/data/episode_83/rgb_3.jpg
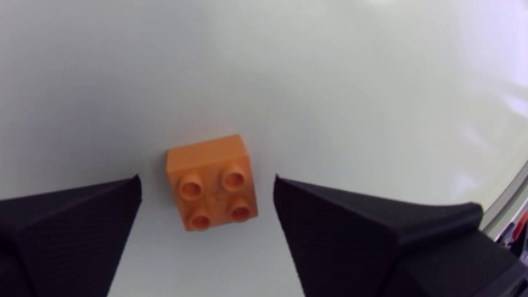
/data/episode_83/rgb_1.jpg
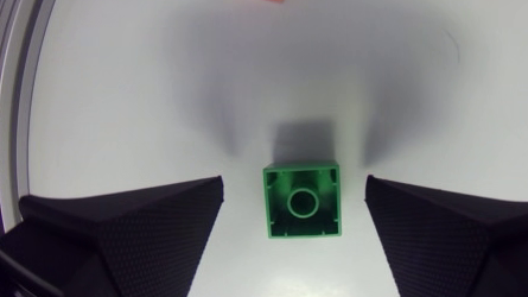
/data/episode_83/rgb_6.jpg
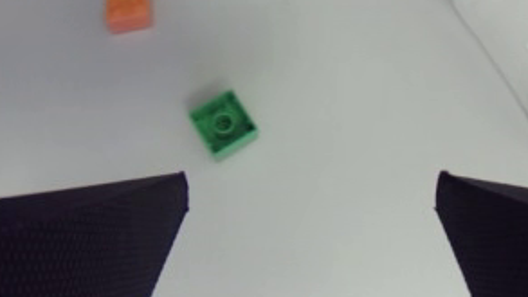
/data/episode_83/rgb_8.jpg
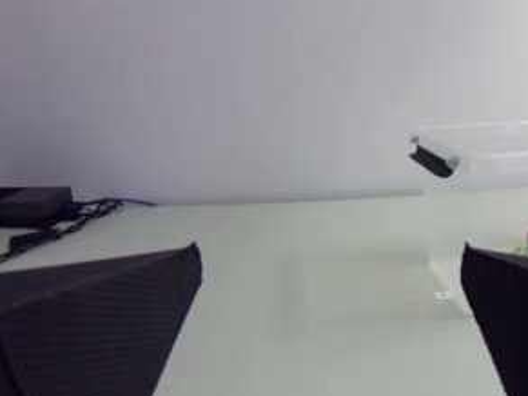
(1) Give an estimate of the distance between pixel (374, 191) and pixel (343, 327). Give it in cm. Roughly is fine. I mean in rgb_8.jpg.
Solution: 44 cm
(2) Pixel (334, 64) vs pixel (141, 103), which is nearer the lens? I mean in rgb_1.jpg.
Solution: pixel (334, 64)
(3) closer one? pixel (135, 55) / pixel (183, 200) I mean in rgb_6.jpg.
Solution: pixel (183, 200)
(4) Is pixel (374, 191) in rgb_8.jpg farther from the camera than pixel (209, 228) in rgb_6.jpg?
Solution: yes
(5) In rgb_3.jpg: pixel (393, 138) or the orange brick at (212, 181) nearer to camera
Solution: the orange brick at (212, 181)
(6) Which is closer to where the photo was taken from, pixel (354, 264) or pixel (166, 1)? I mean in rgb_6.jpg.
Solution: pixel (354, 264)
